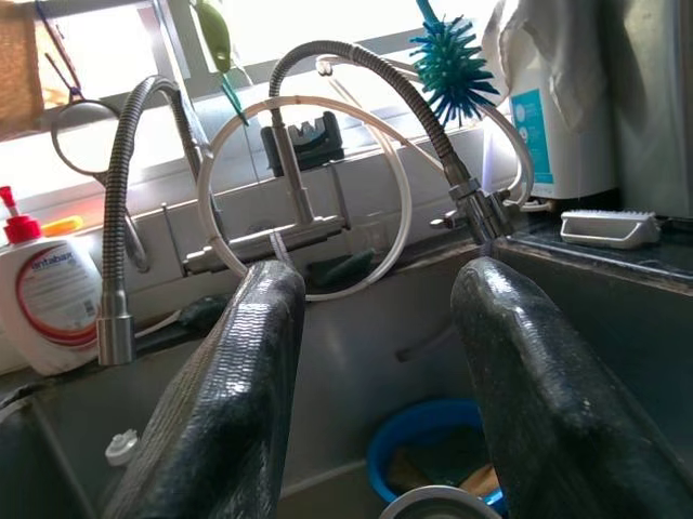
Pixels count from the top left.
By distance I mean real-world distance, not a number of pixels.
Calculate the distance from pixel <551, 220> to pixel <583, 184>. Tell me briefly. The estimated distance from pixel <583, 184> to pixel <551, 220> is 5.0 centimetres.
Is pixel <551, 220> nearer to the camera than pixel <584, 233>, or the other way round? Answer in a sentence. Comparing pixel <584, 233> with pixel <551, 220>, the nearer to the camera is pixel <584, 233>.
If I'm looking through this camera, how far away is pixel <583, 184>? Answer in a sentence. As far as I can tell, pixel <583, 184> is 42.4 centimetres from the camera.
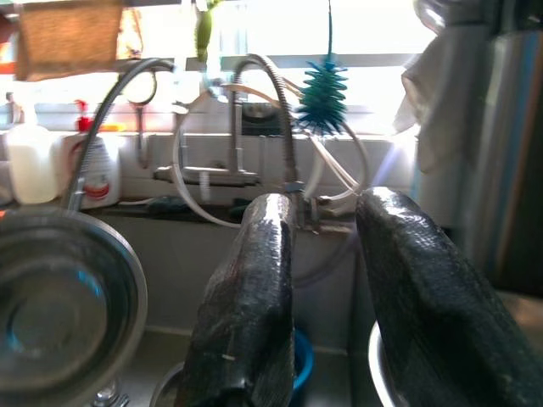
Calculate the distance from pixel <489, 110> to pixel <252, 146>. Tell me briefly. The estimated distance from pixel <252, 146> to pixel <489, 110> is 33.3 centimetres.
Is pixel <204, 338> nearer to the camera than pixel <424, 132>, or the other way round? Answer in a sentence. Comparing pixel <424, 132> with pixel <204, 338>, the nearer to the camera is pixel <204, 338>.
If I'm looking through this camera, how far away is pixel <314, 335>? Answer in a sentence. As far as I can tell, pixel <314, 335> is 54.5 centimetres from the camera.
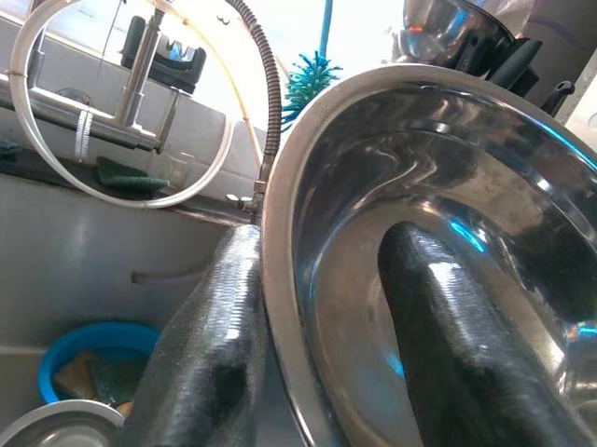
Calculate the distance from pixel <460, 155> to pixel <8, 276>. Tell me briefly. The estimated distance from pixel <8, 276> to pixel <460, 155> is 45.8 centimetres.
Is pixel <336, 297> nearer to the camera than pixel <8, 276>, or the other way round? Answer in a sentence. Comparing pixel <8, 276> with pixel <336, 297>, the nearer to the camera is pixel <336, 297>.
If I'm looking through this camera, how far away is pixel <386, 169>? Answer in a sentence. As far as I can tell, pixel <386, 169> is 13.9 centimetres from the camera.
